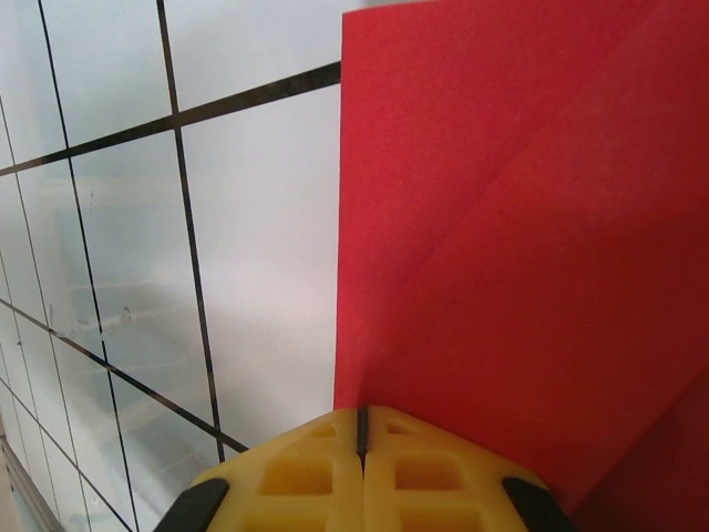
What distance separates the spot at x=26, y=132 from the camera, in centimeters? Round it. ~23 cm.
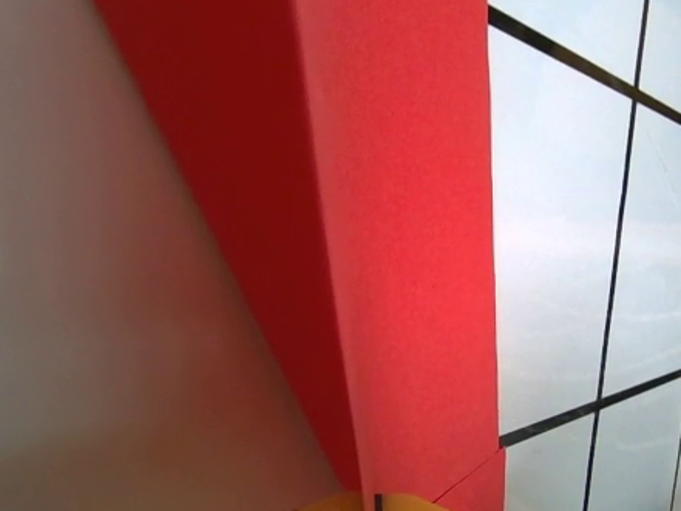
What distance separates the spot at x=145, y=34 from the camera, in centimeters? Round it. ~8 cm.
